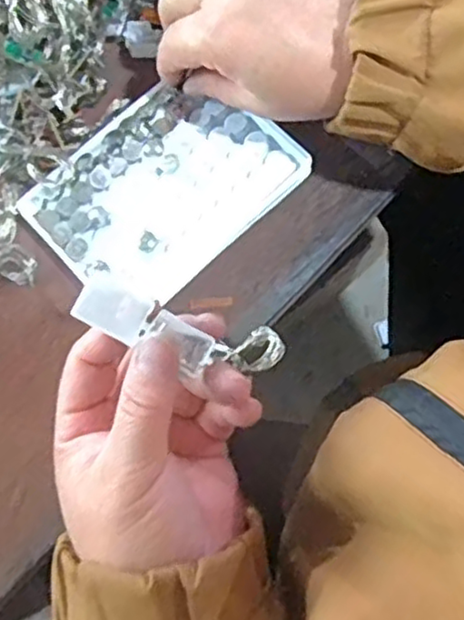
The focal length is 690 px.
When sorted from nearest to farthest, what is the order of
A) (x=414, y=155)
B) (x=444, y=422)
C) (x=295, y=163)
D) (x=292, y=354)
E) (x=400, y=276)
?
(x=444, y=422)
(x=414, y=155)
(x=295, y=163)
(x=400, y=276)
(x=292, y=354)

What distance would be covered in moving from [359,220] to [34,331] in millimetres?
181

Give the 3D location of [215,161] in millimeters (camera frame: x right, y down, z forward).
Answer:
(-9, -79, 362)

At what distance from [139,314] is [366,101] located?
0.130m

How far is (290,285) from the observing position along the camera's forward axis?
14.00 inches

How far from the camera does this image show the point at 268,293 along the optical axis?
0.352m

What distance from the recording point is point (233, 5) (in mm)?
290

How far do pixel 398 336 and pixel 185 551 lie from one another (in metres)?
0.359

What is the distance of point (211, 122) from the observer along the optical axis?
1.197 ft

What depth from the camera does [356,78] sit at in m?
0.280

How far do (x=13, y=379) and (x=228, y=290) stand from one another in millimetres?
120

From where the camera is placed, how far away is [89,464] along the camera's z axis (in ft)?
0.868

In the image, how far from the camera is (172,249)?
35.0 centimetres

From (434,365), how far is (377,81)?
0.120 meters

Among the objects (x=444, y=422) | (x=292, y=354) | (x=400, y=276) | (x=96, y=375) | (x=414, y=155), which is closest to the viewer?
(x=444, y=422)

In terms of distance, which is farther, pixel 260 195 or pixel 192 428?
pixel 260 195

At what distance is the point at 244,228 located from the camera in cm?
35.5

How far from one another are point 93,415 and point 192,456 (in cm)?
4.7

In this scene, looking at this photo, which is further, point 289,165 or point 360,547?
point 289,165

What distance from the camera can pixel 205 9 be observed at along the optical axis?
11.74 inches

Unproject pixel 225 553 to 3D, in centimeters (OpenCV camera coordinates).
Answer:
(-0.3, 8.8, 25.8)

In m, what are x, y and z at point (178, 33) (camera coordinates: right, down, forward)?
(-0.025, -0.130, 0.314)

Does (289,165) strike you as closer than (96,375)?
No
